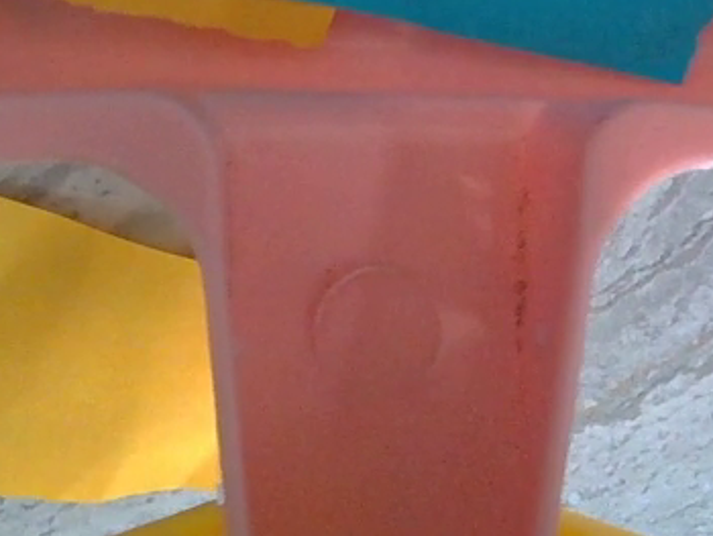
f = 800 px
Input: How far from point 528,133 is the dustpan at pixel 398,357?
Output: about 1.8 centimetres
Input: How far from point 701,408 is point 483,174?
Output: about 11.7 centimetres
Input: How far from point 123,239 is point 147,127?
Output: about 6.5 centimetres
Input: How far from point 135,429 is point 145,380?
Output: about 1.0 centimetres
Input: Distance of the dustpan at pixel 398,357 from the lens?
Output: about 5.6 centimetres
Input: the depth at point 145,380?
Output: about 12.3 centimetres
